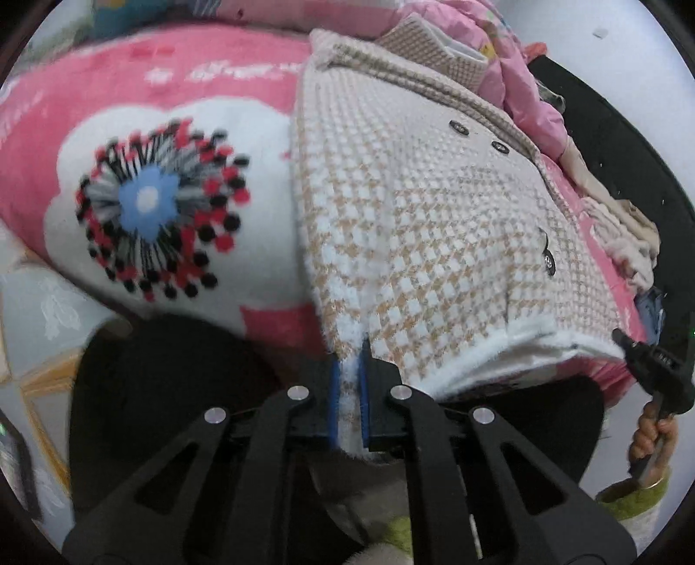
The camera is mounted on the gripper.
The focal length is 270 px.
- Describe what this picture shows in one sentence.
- A wide-angle view from a black gripper shows a tan-and-white checked garment with dark buttons spread on a bed with a pink-and-white floral cover, while a hand in a light-coloured sleeve holds another black gripper at the right.
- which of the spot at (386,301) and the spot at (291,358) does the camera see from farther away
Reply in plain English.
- Seen from the camera, of the spot at (386,301) and the spot at (291,358) the further one is the spot at (291,358).
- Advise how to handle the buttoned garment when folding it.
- Grip the fabric gently, avoiding the buttons.
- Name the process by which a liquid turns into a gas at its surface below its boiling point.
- Evaporation
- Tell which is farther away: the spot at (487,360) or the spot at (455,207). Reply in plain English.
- Of the spot at (487,360) and the spot at (455,207), the one with the larger depth is the spot at (455,207).
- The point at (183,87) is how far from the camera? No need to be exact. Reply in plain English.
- The point at (183,87) is at a depth of 0.16 m.
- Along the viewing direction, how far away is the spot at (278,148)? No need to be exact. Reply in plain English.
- The distance between the lens and the spot at (278,148) is 0.15 m.
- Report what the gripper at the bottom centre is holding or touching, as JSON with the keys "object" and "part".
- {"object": "tan-and-white checked garment", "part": "lower edge"}
